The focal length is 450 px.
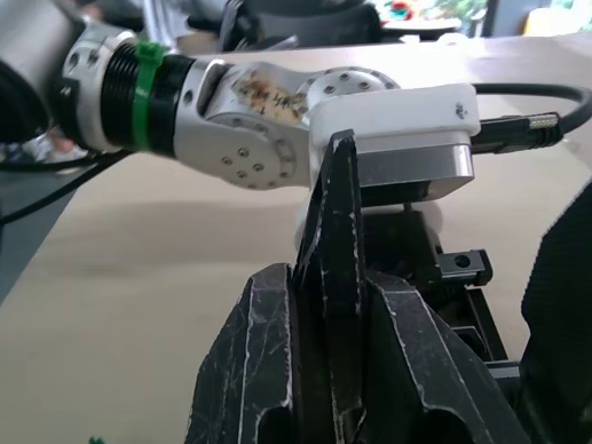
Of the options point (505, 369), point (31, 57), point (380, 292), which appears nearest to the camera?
point (380, 292)

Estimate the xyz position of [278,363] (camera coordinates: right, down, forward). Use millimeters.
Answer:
(-2, 19, 61)

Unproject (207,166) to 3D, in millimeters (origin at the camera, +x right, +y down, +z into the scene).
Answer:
(-48, -30, 245)

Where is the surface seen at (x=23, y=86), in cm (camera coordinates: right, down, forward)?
(-12.8, -6.4, 21.0)

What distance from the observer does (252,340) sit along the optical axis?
65 millimetres

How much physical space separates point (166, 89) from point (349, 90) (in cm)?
9.1

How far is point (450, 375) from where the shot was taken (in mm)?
61

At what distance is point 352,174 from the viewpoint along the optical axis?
83 mm

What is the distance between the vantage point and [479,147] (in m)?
0.131

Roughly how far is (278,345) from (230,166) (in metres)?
0.189

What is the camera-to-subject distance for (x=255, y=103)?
0.740 feet

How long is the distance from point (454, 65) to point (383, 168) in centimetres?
50.4

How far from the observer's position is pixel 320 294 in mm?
79

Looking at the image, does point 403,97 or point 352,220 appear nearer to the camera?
point 352,220

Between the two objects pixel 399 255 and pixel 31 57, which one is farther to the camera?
pixel 31 57

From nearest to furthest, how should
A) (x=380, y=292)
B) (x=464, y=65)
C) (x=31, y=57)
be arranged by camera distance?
(x=380, y=292), (x=31, y=57), (x=464, y=65)

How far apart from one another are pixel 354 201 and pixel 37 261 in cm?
24.7

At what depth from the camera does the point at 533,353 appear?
0.353ft

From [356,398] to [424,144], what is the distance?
74mm

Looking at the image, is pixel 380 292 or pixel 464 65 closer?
pixel 380 292

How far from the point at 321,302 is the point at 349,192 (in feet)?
0.067

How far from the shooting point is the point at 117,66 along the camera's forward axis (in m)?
0.222

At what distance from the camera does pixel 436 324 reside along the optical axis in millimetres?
70
